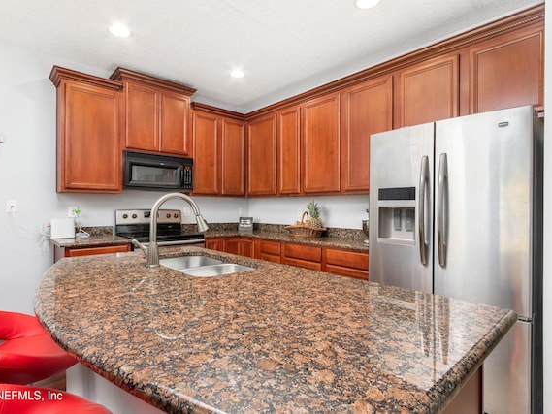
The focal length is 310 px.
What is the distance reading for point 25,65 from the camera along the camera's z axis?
9.39 feet

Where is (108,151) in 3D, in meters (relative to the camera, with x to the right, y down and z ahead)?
(-1.67, -0.55, 3.01)

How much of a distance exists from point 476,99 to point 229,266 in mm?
2100

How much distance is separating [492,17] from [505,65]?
0.53 meters

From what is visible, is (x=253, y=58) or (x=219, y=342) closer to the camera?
(x=219, y=342)

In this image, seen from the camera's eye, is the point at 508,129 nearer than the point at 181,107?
Yes

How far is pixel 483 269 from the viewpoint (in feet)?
5.92

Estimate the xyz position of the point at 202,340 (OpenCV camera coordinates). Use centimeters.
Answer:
(-16, 29, 65)

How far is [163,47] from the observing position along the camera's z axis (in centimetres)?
276

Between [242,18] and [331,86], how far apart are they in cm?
118

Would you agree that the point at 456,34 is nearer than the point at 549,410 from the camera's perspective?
No

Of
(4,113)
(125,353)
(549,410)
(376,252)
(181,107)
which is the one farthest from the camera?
(181,107)

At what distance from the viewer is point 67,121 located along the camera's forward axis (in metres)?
2.78

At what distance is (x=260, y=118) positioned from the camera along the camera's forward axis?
400 centimetres

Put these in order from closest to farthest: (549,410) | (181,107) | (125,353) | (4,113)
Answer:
(125,353) < (549,410) < (4,113) < (181,107)

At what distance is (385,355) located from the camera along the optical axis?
0.61 m

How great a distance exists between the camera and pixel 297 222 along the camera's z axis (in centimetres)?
358

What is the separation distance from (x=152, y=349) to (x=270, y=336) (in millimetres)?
244

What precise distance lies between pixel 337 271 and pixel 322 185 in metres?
0.93

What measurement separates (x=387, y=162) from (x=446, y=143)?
16.7 inches

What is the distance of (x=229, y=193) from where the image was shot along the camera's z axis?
4.07 m

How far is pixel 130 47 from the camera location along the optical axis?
275 centimetres

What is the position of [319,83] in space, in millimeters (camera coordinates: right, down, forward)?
(515, -1464, 3668)
